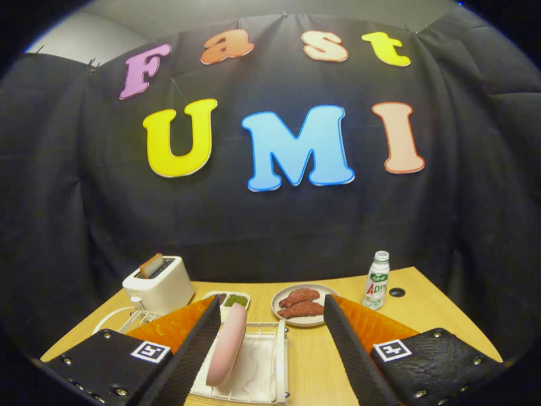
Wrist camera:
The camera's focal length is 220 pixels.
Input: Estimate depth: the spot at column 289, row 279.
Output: ~72 centimetres
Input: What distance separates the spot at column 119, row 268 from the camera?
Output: ~78 centimetres
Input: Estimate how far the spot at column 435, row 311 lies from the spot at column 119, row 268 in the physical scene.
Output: ~122 centimetres
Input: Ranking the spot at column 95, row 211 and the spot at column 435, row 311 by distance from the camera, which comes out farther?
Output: the spot at column 95, row 211
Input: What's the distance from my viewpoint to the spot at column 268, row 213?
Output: ~70 centimetres
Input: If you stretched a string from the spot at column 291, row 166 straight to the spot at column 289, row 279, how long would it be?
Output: ~45 centimetres
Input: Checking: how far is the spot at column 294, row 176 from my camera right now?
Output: ~68 centimetres
